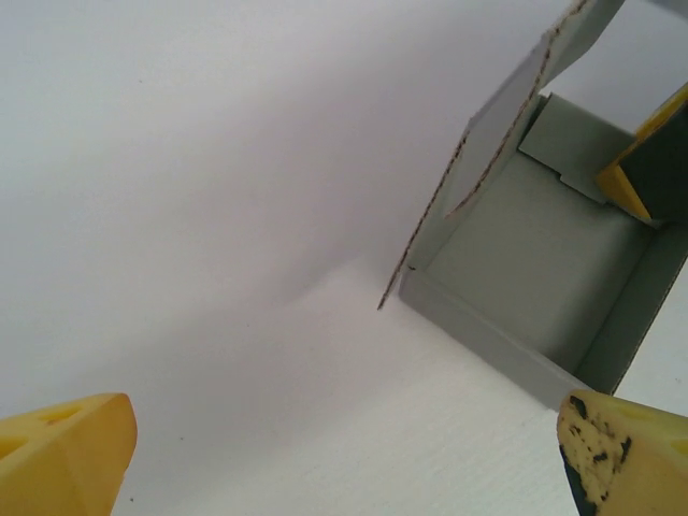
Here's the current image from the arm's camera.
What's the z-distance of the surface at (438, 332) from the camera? Approximately 23.8 centimeters
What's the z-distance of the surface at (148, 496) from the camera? Approximately 20.5 centimeters
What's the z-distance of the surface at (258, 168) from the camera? Approximately 28.1 centimeters
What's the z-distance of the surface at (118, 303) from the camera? Approximately 24.4 centimeters
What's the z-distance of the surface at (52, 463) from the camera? Approximately 6.9 centimeters
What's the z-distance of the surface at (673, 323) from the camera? Approximately 24.0 centimeters
